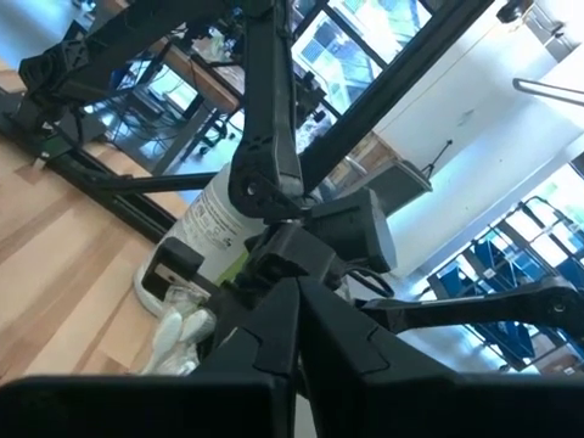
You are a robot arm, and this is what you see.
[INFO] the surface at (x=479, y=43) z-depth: 427.0 cm
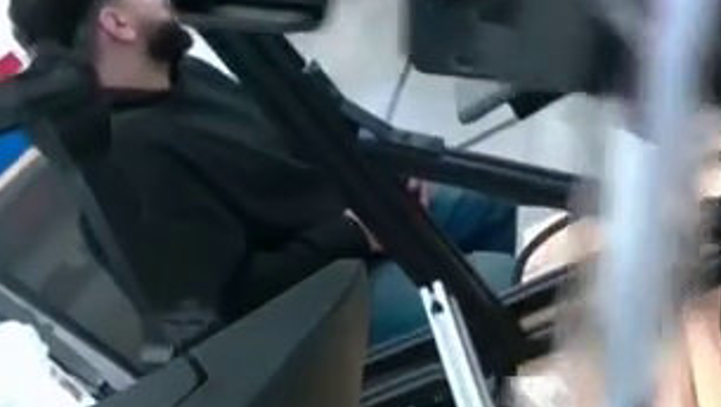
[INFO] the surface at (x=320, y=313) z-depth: 8.9 cm
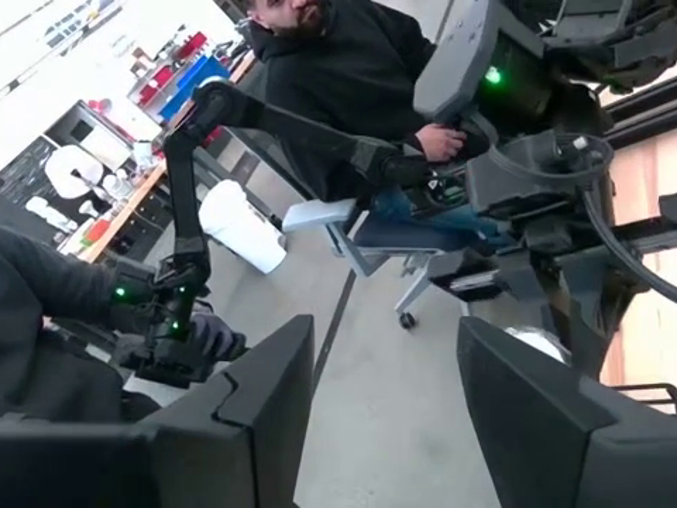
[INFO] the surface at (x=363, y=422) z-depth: 169.7 cm
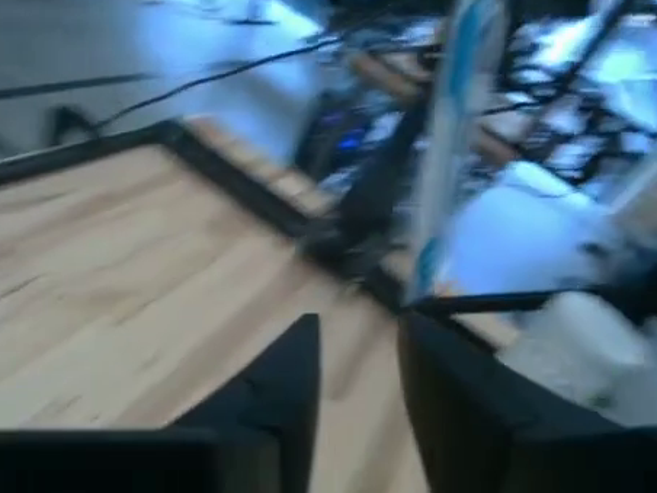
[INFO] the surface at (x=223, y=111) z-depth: 298.8 cm
